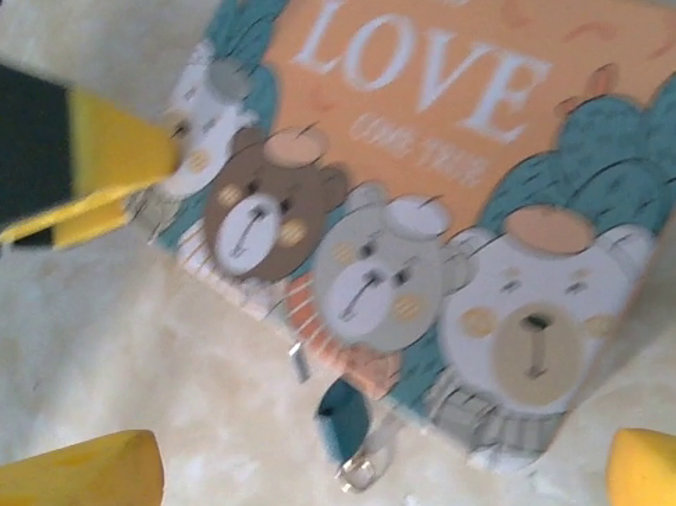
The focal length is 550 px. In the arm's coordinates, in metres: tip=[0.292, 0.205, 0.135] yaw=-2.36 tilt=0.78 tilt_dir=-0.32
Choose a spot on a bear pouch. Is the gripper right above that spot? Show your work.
Bear pouch: at (465, 148)
Spot straight below the gripper: (468, 430)
Offset right in the picture: about 0.003 m
Offset up in the picture: about 0.076 m
Picture right, in the arm's axes = (cos(yaw), sin(yaw)) = (cos(-2.36), sin(-2.36)) = (-0.710, -0.704)
Picture up, in the arm's axes = (-sin(yaw), cos(yaw)) = (0.704, -0.710)
Move = offset right * picture right + offset up * picture up = 0.003 * (-0.710, -0.704) + 0.076 * (0.704, -0.710) = (0.051, -0.056) m
New position = tip + move = (0.292, 0.205) + (0.051, -0.056) = (0.343, 0.149) m
Distance to move = sqrt(0.051^2 + (-0.056)^2) = 0.076 m
Lined up (within 0.02 m)? 0.076 >= 0.02, so no
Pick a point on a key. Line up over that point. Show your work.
Key: at (349, 423)
Spot straight below the gripper: (468, 430)
Offset right in the picture: about -0.058 m
Offset up in the picture: about -0.003 m
Picture right, in the arm's axes = (cos(yaw), sin(yaw)) = (cos(-2.36), sin(-2.36)) = (-0.710, -0.704)
Picture up, in the arm's axes = (-sin(yaw), cos(yaw)) = (0.704, -0.710)
Move = offset right * picture right + offset up * picture up = -0.058 * (-0.710, -0.704) + (-0.003) * (0.704, -0.710) = (0.039, 0.043) m
New position = tip + move = (0.292, 0.205) + (0.039, 0.043) = (0.331, 0.248) m
Distance to move = sqrt(0.039^2 + 0.043^2) = 0.058 m
Lined up already (within 0.02 m)? 0.058 >= 0.02, so no
